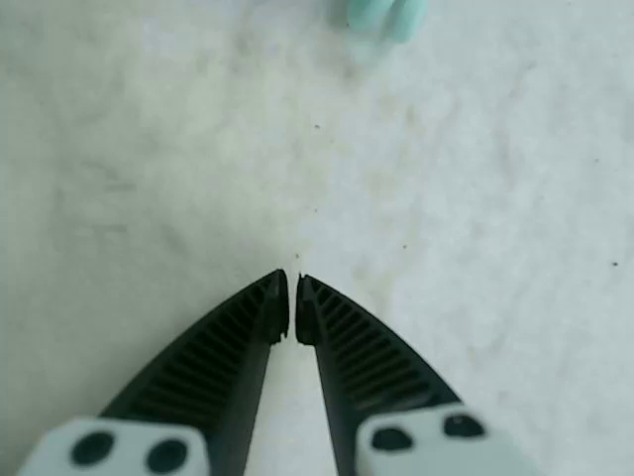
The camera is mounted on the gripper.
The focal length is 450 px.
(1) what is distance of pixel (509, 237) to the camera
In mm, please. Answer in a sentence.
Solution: Pixel (509, 237) sits 195 mm from the camera.
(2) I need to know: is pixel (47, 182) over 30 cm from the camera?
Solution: No
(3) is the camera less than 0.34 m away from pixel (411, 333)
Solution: Yes
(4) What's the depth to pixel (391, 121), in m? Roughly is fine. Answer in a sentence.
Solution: From the lens, pixel (391, 121) is about 0.19 m away.
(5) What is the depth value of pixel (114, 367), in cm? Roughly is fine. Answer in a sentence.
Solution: Pixel (114, 367) is at a depth of 16 cm.
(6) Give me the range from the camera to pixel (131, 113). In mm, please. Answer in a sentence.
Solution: The camera sees pixel (131, 113) at a depth of 168 mm.
